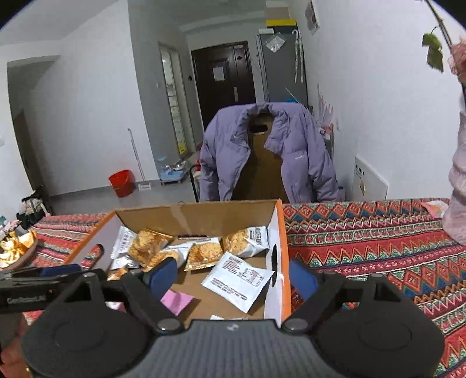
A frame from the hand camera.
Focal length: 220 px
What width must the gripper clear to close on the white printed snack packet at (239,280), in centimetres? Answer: Maybe 5.6 cm.
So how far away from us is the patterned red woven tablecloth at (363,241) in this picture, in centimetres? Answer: The patterned red woven tablecloth at (363,241) sits about 31.5 cm away.
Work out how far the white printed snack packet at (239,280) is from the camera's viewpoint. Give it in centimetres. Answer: Roughly 26.8 cm.
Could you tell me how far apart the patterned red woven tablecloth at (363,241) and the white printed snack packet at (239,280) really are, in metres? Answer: Somewhere around 0.219 m.
